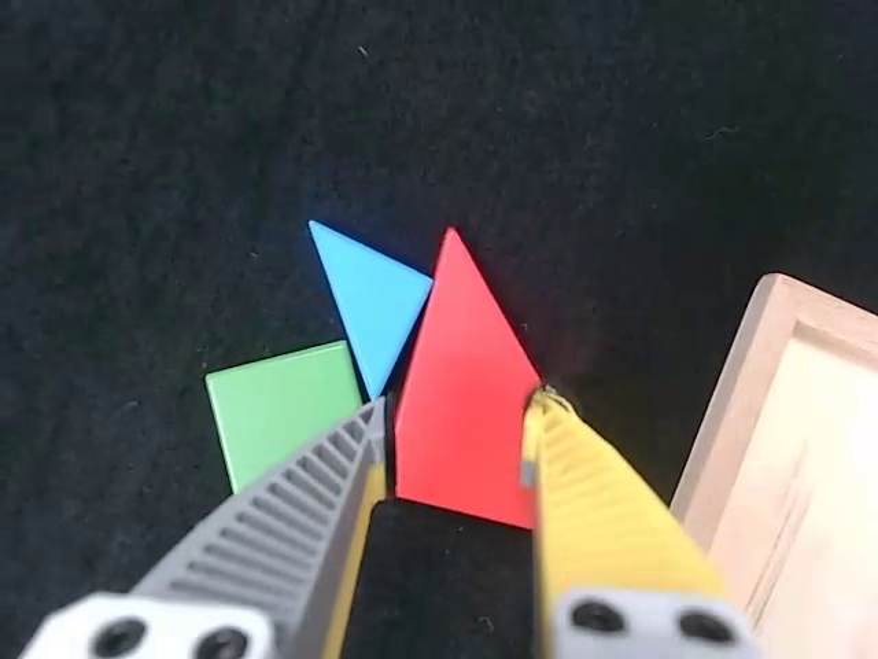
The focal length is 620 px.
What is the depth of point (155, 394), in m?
0.158
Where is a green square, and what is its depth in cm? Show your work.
Location: (281, 411)
Edges: (218, 434), (359, 397)
Size in pixels = √((359 − 218)² + (434 − 397)²) = 146 px
Physical size ≈ 3.5 cm
Depth = focal length × physical size ÷ size in pixels = 620 × 3.5 ÷ 146 = 14.9 cm
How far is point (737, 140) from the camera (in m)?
0.170
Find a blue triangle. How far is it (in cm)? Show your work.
Location: (366, 295)
Edges: (338, 310), (430, 278)
Size in pixels = √((430 − 338)² + (310 − 278)²) = 97 px
Physical size ≈ 2.4 cm
Depth = focal length × physical size ÷ size in pixels = 620 × 2.4 ÷ 97 = 15.3 cm
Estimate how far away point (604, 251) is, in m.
0.168
